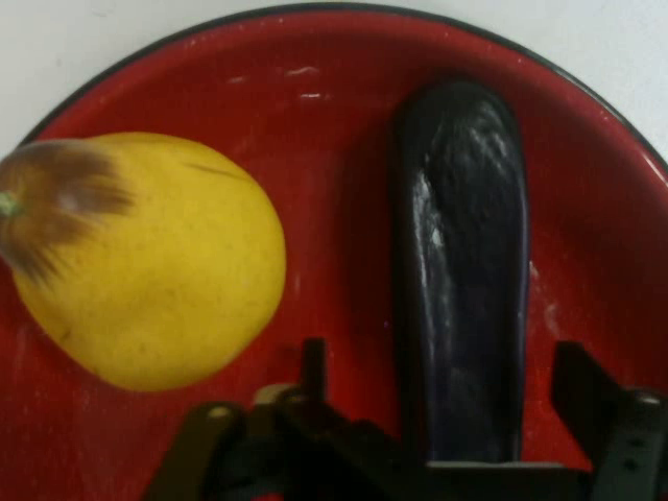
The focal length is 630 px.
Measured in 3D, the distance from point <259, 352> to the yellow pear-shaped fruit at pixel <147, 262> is 0.075 meters.
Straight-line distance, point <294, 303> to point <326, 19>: 0.093 meters.
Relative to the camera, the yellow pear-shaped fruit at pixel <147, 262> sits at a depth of 0.153 meters.
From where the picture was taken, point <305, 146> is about 0.217 meters away.
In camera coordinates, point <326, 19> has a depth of 0.190 meters.
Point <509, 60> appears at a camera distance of 0.190 meters.
